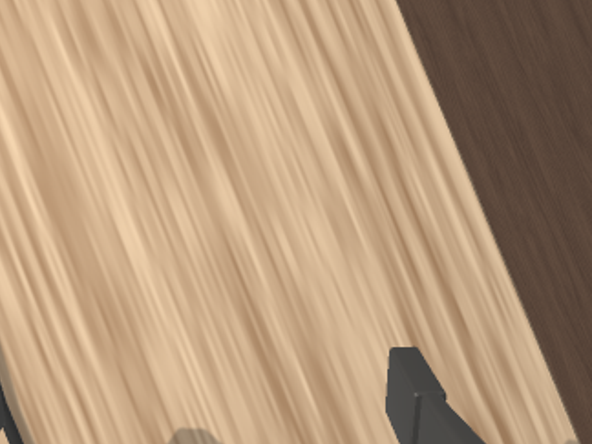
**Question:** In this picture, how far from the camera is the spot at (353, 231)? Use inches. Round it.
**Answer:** 8 inches

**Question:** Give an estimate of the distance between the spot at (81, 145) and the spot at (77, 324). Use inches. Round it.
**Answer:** 2 inches

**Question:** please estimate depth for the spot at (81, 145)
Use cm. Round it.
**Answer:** 18 centimetres

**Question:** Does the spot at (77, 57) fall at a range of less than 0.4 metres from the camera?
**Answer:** Yes

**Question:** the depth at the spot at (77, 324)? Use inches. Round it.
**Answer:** 7 inches

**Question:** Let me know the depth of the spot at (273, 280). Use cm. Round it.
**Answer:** 19 centimetres

